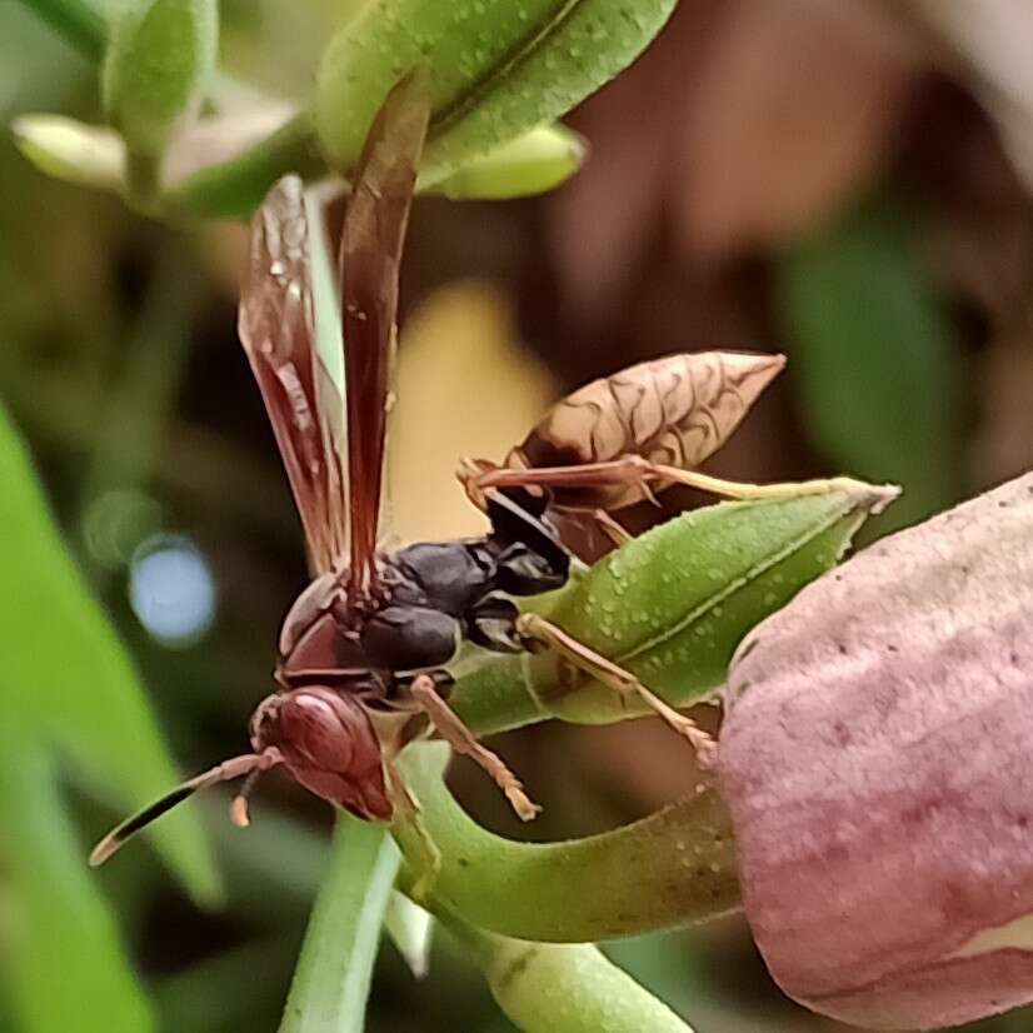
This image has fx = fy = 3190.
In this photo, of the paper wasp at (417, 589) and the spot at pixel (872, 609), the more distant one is the paper wasp at (417, 589).
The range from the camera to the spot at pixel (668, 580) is 11 cm.
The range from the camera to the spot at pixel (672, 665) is 11 cm.
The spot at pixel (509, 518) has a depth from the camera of 13 cm.
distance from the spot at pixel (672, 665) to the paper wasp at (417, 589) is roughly 2 cm
